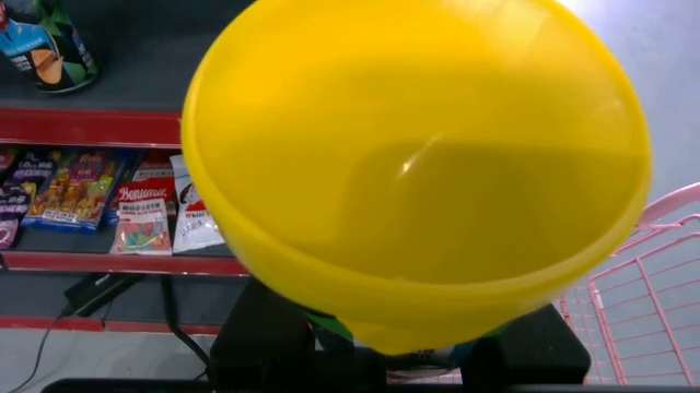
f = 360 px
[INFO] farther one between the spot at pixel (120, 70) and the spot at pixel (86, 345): The spot at pixel (86, 345).
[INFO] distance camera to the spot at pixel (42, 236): 0.740 m.
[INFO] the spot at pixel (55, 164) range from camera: 0.796 m.
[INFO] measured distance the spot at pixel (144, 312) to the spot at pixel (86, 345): 0.217 m.
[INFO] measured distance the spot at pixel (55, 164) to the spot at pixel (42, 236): 0.167 m.
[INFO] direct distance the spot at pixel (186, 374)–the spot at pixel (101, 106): 0.939 m.
